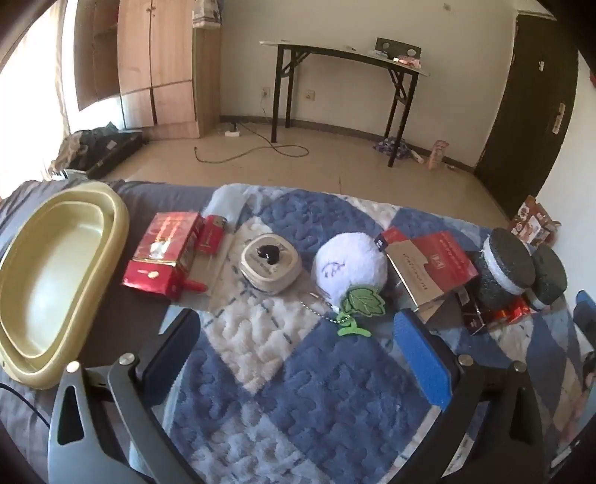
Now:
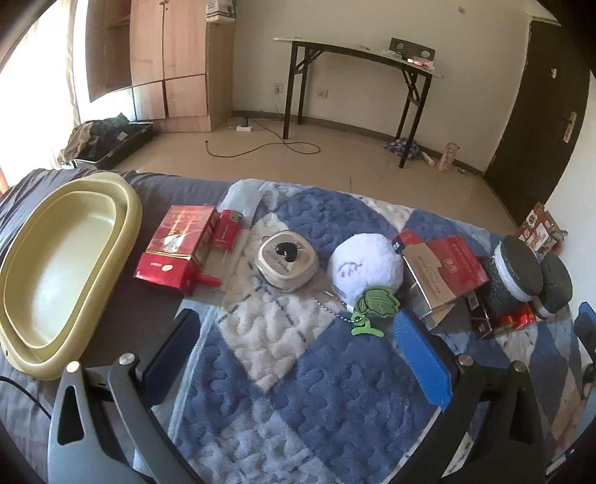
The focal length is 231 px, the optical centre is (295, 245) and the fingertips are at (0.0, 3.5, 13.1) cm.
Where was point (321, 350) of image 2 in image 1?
[308, 352]
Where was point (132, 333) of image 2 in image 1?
[122, 339]
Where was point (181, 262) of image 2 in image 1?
[167, 269]
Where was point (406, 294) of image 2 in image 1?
[393, 292]
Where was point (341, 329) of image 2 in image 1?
[328, 330]
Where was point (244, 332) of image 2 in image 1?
[230, 336]
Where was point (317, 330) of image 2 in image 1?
[303, 332]
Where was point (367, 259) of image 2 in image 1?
[349, 259]
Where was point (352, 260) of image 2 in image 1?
[334, 260]
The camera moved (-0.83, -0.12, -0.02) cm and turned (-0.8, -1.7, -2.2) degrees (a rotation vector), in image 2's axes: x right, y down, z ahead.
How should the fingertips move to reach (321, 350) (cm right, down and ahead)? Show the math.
Same point in image 1: (308, 352)
Lens distortion: too large to triangulate
Depth by eye ≈ 15.8 cm
Right of the camera ≈ 1.9 cm
Down from the camera ≈ 7.8 cm
From the fingertips = (right, down, depth) − fingertips = (1.9, 7.8, 15.8) − (0.0, 3.5, 13.1) = (1.9, 4.3, 2.7) cm
Between the fingers? no
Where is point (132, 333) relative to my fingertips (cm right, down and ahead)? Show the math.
Same point in image 1: (122, 339)
Lens distortion: too large to triangulate
Depth by eye ≈ 15.0 cm
Right of the camera ≈ -13.9 cm
Down from the camera ≈ 7.5 cm
From the fingertips = (right, down, depth) − fingertips = (-13.9, 7.5, 15.0) − (0.0, 3.5, 13.1) = (-13.9, 4.0, 1.9) cm
Between the fingers? no
